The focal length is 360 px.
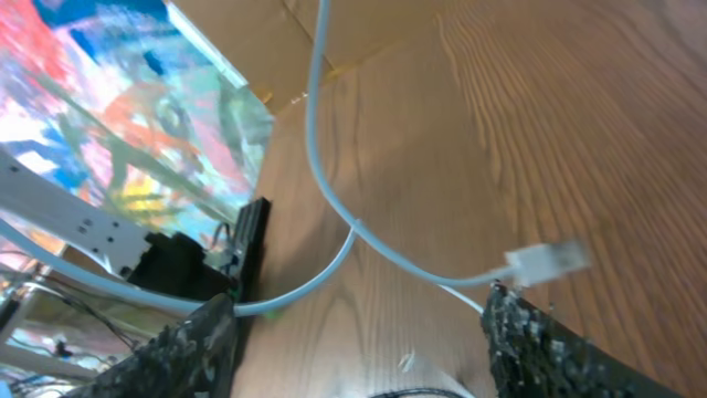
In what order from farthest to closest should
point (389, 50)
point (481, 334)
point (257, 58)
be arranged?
point (257, 58) > point (389, 50) > point (481, 334)

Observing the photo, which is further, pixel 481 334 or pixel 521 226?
pixel 521 226

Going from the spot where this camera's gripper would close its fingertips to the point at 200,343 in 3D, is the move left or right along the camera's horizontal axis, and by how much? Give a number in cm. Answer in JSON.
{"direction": "left", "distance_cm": 3.2}

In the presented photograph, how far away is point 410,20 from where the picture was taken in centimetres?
77.5

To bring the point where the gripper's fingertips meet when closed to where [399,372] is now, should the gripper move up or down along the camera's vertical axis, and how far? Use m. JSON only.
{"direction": "down", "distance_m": 0.133}

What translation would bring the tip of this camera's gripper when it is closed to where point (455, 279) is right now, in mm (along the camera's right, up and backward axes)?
(108, -49, -272)

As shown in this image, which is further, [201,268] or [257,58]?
[257,58]

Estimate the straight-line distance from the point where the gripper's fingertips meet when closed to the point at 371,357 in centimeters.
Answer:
30.4

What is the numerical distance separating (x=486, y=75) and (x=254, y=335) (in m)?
0.50

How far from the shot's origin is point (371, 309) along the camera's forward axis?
404 mm

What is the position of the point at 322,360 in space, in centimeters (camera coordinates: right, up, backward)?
(-3.1, -18.3, -40.1)

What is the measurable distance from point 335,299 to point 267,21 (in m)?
0.65

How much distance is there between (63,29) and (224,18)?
1.288 ft

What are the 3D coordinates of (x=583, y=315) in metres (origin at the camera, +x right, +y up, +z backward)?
(0.187, -0.094, -0.284)

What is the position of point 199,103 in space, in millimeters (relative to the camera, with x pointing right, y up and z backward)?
(-404, 252, -958)

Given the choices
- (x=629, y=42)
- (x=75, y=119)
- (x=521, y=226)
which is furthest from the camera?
(x=75, y=119)

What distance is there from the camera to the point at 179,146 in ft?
3.50

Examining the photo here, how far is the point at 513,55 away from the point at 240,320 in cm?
56.1

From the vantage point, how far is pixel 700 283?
0.26 meters

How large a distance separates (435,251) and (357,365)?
0.15m

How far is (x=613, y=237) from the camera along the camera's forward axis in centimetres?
30.5

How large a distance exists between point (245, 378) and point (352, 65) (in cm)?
68.1

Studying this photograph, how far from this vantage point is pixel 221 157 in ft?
3.56

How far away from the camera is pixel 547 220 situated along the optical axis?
1.141 feet

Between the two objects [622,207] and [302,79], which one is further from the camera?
[302,79]

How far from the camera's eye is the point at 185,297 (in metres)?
0.47

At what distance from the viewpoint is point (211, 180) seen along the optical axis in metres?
1.16
